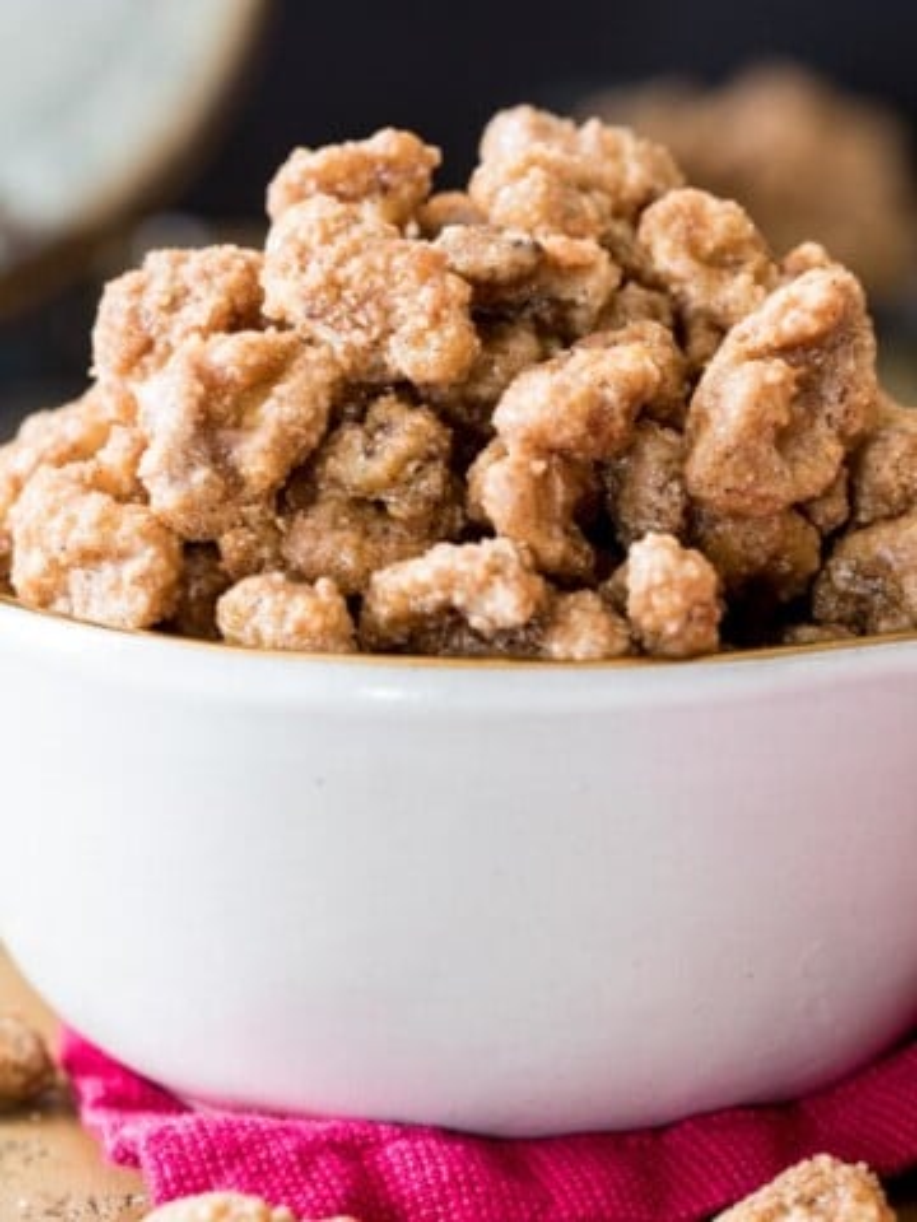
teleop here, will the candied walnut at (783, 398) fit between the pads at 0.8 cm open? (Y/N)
N
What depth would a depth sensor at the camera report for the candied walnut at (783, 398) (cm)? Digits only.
35.9
